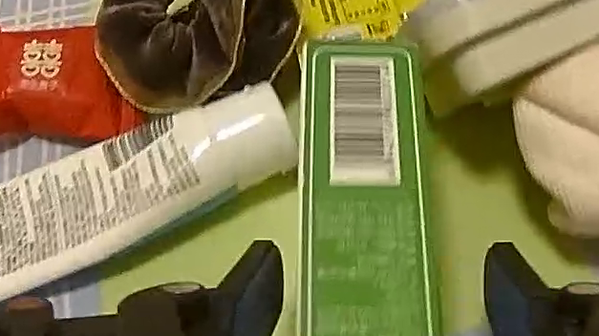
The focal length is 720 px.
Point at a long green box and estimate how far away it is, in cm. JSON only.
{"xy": [371, 323], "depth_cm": 13.5}
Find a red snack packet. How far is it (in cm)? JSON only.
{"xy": [32, 82], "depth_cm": 21.4}
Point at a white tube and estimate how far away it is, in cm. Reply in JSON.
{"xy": [58, 220], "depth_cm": 19.9}
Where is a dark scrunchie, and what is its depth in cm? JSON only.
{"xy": [233, 34], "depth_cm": 21.5}
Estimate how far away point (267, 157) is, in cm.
20.6
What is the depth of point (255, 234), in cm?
21.3
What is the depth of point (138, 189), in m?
0.197
